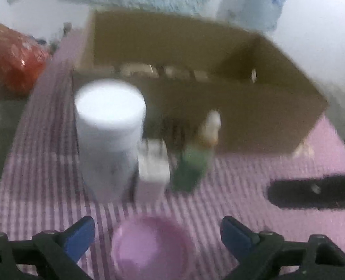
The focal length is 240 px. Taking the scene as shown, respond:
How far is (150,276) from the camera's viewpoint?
0.179 m

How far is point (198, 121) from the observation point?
0.244 m

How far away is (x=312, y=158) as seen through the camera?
369 mm

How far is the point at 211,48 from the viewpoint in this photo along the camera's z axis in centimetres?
42.1

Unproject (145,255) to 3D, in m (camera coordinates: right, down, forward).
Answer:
(-0.023, 0.103, 0.191)

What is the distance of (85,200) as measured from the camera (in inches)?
8.67

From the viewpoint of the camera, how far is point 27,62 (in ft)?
2.837

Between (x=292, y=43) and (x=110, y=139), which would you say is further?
(x=292, y=43)

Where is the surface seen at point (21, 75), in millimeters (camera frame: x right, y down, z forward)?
(-662, -305, 864)

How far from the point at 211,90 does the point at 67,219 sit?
0.184m

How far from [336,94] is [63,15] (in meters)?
2.629

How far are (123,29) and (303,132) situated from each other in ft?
1.049

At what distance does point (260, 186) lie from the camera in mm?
291

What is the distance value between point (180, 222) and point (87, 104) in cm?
14.7

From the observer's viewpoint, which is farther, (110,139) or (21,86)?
(21,86)

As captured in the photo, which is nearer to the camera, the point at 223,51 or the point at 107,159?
the point at 107,159

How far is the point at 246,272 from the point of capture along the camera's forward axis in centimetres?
6.4
